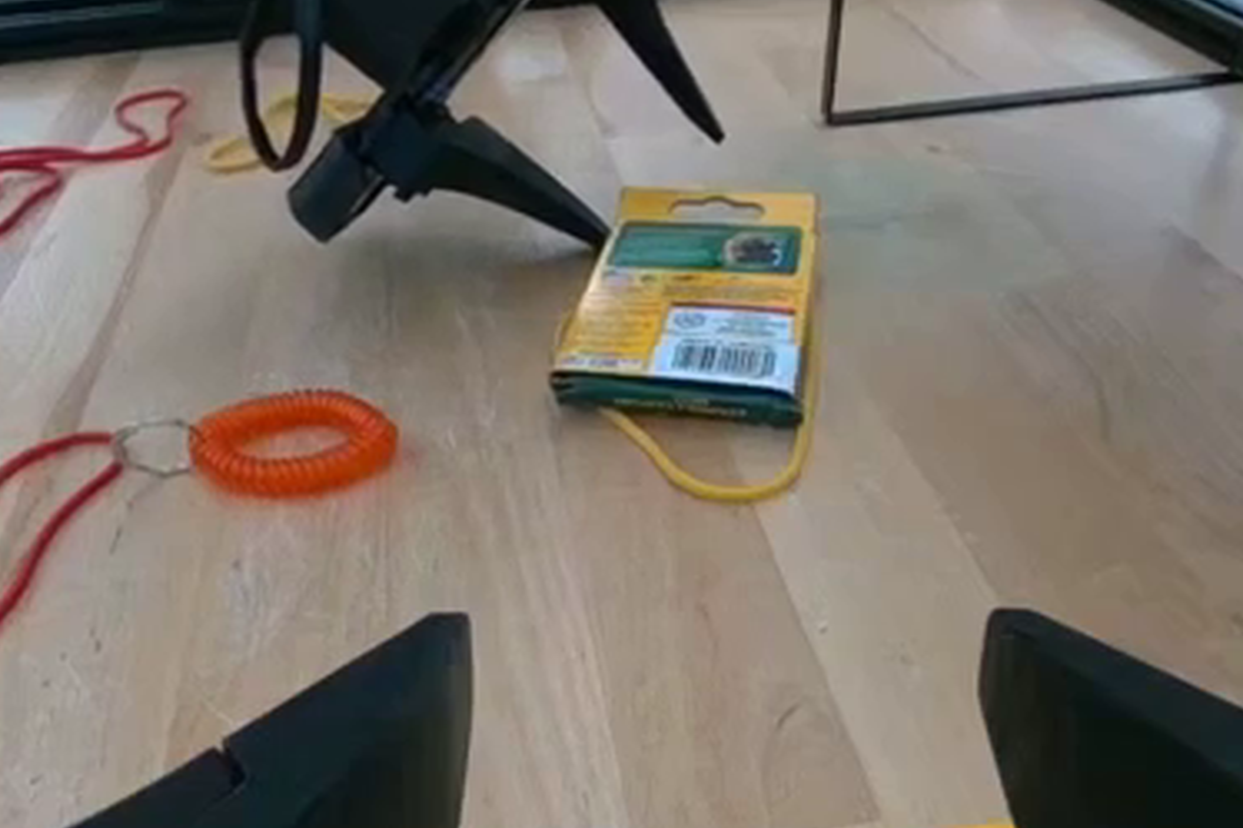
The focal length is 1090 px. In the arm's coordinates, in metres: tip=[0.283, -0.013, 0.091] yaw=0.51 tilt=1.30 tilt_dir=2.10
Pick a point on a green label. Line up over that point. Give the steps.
Green label: pixel (656, 247)
Going straight down, the gripper lands: below the image
Offset right in the image ≈ -0.004 m
Offset up in the image ≈ 0.266 m
Image right, in the arm's axes = (cos(yaw), sin(yaw)) = (cos(0.51), sin(0.51)) = (0.873, 0.488)
Image up, in the arm's axes = (-sin(yaw), cos(yaw)) = (-0.488, 0.873)
Move = offset right × image right + offset up × image up = -0.004 × (0.873, 0.488) + 0.266 × (-0.488, 0.873) = (-0.133, 0.230) m
Target = tip + move = (0.283, -0.013) + (-0.133, 0.230) = (0.150, 0.217) m
Length of the move = √((-0.133)² + 0.230²) = 0.266 m
Already lined up (within 0.02 m)? 0.266 ≥ 0.02, so no
